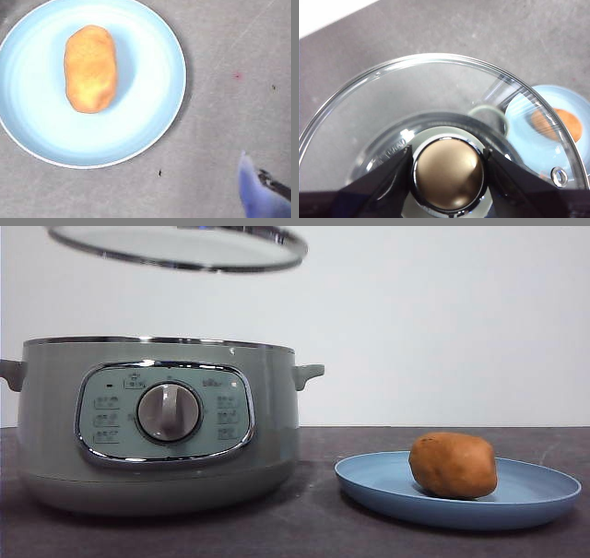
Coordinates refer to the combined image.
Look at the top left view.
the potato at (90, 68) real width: 2 inches.
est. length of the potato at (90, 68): 3 inches.
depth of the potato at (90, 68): 14 inches.
